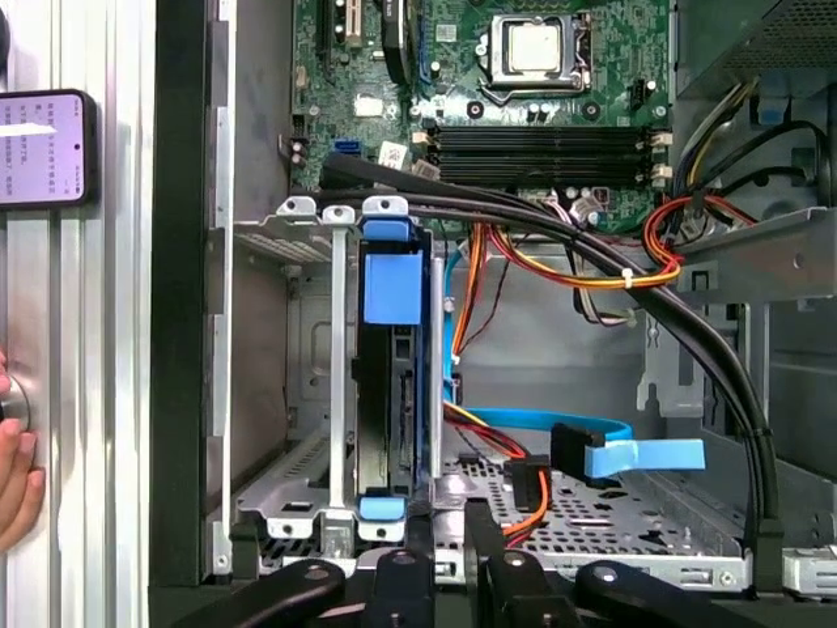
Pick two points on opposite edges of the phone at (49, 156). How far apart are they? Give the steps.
Physical span ≈ 7.9 cm
Edges: (49, 90), (49, 207)
Span in pixels = 207 − 90 = 117 px
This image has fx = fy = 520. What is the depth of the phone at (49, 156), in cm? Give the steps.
Distance = focal length × physical span ÷ span in pixels = 520 × 7.9 ÷ 117 = 35.1 cm
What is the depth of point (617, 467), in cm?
13.7
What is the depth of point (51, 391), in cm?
36.3
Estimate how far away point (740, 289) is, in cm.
25.1
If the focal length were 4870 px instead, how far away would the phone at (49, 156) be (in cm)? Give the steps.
Distance = focal length × physical span ÷ span in pixels = 4870 × 7.9 ÷ 117 = 328.8 cm
